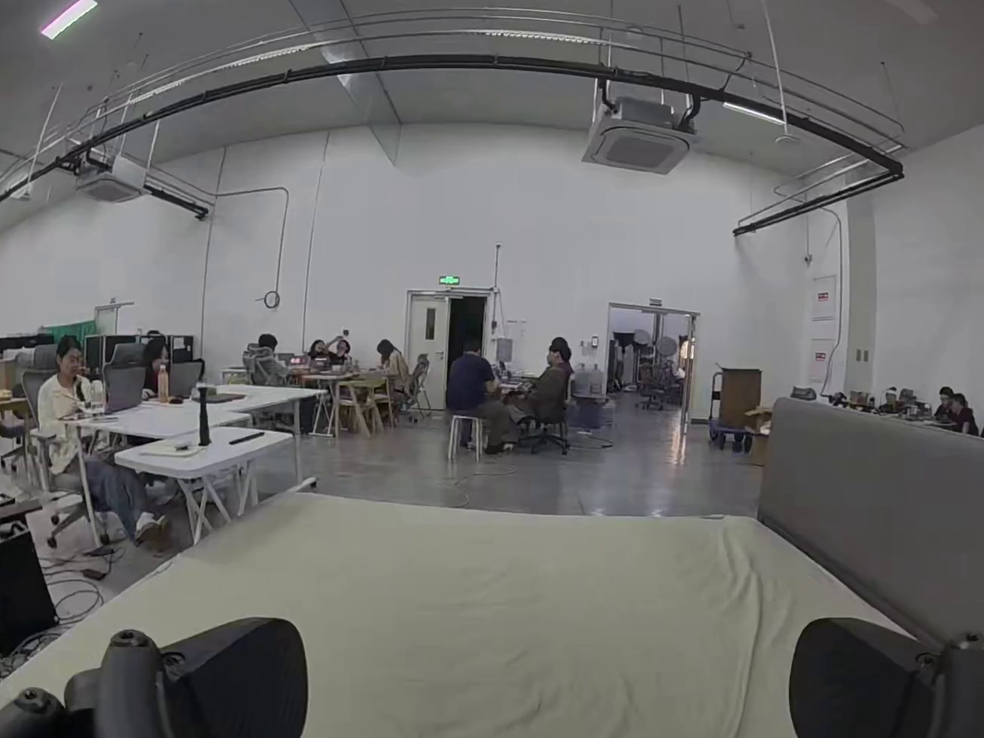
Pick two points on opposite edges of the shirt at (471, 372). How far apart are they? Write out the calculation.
Physical size ≈ 56.5 cm
Edge pixels: (466, 409), (474, 353)
Apparent size = √((474 − 466)² + (409 − 353)²) = 57 px
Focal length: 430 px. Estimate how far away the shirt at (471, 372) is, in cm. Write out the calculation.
Distance = focal length × physical size / apparent size = 430 × 56.5 / 57 = 426.2 cm
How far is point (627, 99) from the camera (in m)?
3.335
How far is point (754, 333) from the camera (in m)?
7.450
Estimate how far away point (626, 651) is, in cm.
80.8
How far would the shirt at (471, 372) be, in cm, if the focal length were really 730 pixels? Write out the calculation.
Distance = focal length × physical size / apparent size = 730 × 56.5 / 57 = 723.6 cm
